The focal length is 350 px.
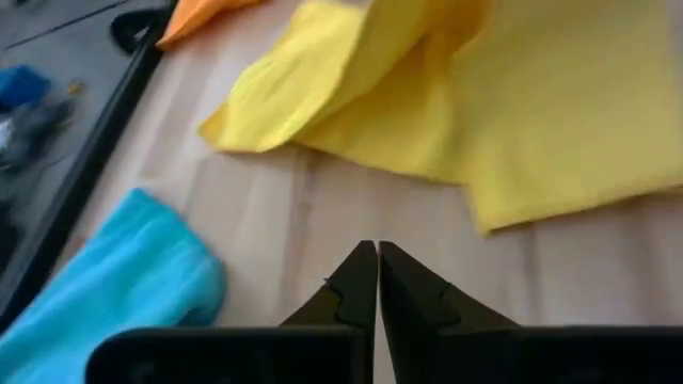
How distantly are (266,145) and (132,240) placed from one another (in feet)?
0.394

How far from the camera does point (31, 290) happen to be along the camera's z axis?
10.83 inches

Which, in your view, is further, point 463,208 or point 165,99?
point 165,99

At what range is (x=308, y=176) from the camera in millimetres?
227

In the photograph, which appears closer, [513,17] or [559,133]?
[559,133]

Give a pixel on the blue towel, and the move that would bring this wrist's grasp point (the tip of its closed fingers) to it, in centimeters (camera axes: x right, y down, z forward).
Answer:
[117, 283], offset (-16.1, 4.0, 11.8)

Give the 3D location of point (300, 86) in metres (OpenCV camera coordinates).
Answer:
(-0.032, -0.078, 0.251)

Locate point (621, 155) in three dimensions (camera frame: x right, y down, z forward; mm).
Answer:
(127, -18, 156)

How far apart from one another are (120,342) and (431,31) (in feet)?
0.790

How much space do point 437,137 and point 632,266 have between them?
106 millimetres

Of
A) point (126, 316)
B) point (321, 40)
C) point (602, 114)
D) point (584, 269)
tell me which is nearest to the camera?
point (584, 269)

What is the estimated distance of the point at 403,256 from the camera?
9.2 centimetres

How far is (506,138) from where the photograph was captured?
0.181 m

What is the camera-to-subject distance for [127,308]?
0.216m

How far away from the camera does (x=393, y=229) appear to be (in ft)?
0.613

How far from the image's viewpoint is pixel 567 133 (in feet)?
0.557

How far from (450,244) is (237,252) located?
13.2cm

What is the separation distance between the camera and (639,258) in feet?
0.456
